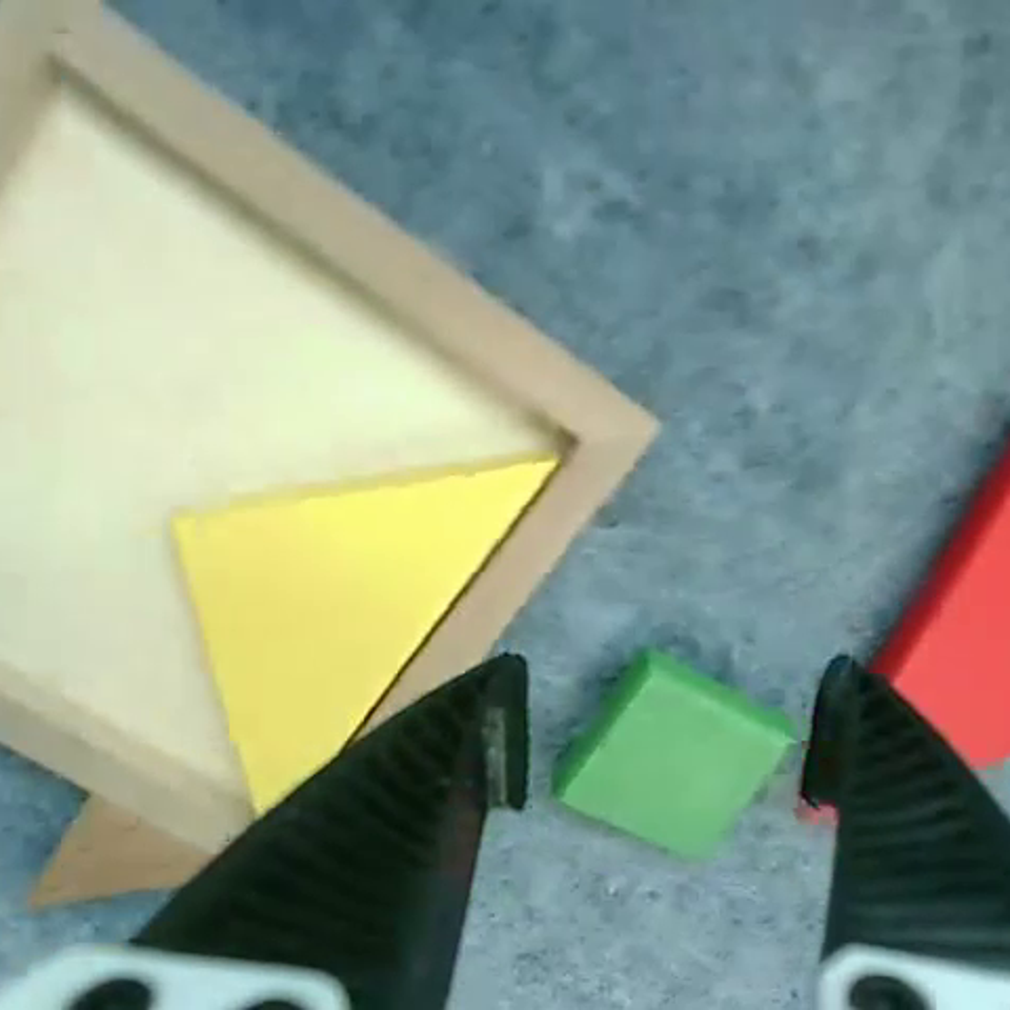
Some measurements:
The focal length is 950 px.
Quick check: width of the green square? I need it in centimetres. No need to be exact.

About 4 cm across.

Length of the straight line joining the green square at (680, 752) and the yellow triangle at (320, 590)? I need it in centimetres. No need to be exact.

I get 7 cm.

